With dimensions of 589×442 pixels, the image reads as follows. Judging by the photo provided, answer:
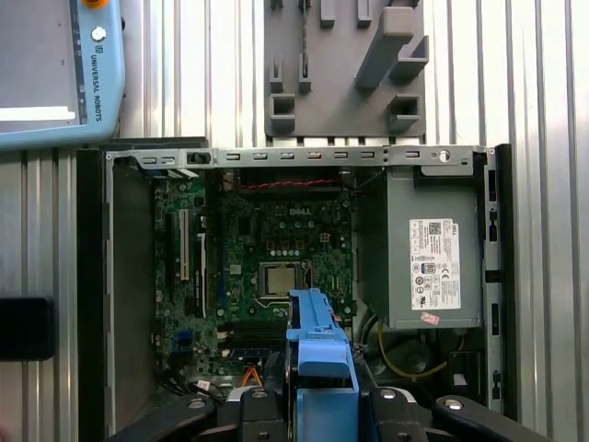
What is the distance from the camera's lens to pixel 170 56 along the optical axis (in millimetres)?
469

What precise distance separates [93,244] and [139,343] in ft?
0.452

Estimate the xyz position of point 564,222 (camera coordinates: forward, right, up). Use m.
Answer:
(0.470, 0.353, 0.004)

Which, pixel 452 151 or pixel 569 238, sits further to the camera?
pixel 569 238

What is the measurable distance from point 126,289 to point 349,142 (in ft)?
1.016

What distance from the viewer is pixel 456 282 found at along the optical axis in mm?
311

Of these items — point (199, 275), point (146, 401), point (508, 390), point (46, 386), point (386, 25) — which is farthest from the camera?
point (46, 386)

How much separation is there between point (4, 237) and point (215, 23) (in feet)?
1.277

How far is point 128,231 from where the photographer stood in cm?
34.4

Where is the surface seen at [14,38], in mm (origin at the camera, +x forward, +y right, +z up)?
(439, -342, 228)

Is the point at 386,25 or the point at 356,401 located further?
the point at 386,25

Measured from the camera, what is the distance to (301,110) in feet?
1.514

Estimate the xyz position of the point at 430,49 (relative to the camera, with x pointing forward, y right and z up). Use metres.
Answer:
(0.474, 0.178, 0.231)

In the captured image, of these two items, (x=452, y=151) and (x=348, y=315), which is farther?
(x=348, y=315)

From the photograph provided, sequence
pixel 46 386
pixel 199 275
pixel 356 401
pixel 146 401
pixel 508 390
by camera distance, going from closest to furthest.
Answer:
pixel 356 401 < pixel 508 390 < pixel 199 275 < pixel 146 401 < pixel 46 386

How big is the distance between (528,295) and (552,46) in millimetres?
329

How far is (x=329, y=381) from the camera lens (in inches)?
5.04

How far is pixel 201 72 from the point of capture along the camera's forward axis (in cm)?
46.9

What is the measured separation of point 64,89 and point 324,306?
43.2 centimetres

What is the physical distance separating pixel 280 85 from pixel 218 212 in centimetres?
17.4

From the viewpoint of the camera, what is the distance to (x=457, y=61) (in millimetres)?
474

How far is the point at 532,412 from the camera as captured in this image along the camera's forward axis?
1.525 ft

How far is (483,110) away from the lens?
1.551 feet
